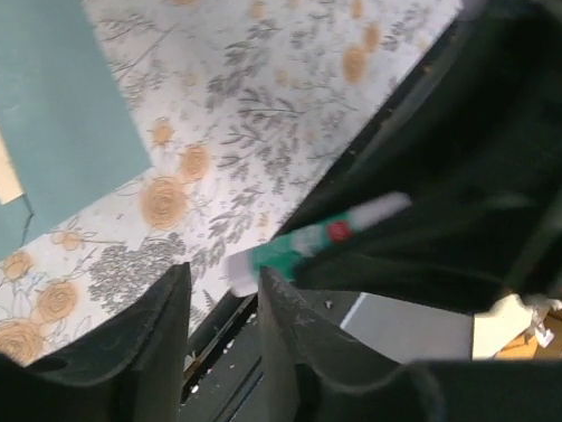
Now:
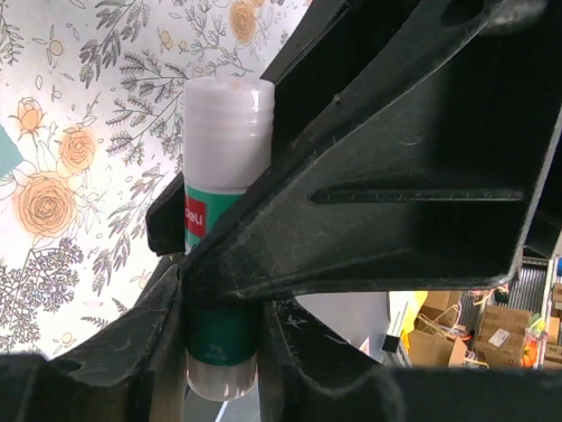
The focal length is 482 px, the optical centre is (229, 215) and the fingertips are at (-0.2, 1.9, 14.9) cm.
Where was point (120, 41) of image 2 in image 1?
[242, 77]
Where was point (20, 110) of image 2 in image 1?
[156, 126]
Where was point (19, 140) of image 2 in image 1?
[151, 149]
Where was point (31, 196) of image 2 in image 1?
[154, 195]
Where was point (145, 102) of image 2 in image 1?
[256, 129]
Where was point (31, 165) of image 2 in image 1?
[157, 170]
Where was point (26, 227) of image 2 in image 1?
[146, 219]
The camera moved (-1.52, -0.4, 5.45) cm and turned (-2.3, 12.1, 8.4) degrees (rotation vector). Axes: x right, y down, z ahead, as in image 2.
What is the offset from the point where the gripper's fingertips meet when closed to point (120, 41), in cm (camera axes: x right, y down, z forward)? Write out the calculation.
In image 1: (242, 77)
Lens distortion: small
With the camera's turn undone = (242, 77) rotated by (2.3, -12.1, -8.4) degrees = (116, 60)
Shift in y = 60 - 41 = 19 px
Pixels from centre = 60 - 215 = -155 px
Depth = (focal length · move down - pixels from centre · move ahead) / shift = (482 · (-0.4) - (-155) · 5.45) / 19 = (-192.8 - (-844.75)) / 19 = 651.95 / 19 = 34.3 cm
Right of the camera = (x - centre x) · depth / focal length = (120 - 229) · 34.3 / 482 = -7.8 cm
Down from the camera = (y - centre y) · depth / focal length = (41 - 215) · 34.3 / 482 = -12.4 cm
Offset = (right, down, depth) - fingertips = (-7.8, -12.4, 34.3) - (-0.2, 1.9, 14.9) = (-7.6, -14.3, 19.4) cm
Between the fingers? no
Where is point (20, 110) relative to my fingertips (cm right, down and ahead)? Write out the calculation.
In image 1: (156, 126)
Lens distortion: small, but the shift is too small to rely on once the turn is undone
Depth by eye ≈ 28.4 cm
Right of the camera = (x - centre x) · depth / focal length = (20 - 229) · 28.4 / 482 = -12.3 cm
Down from the camera = (y - centre y) · depth / focal length = (110 - 215) · 28.4 / 482 = -6.2 cm
Offset = (right, down, depth) - fingertips = (-12.3, -6.2, 28.4) - (-0.2, 1.9, 14.9) = (-12.1, -8.1, 13.5) cm
Between the fingers? no
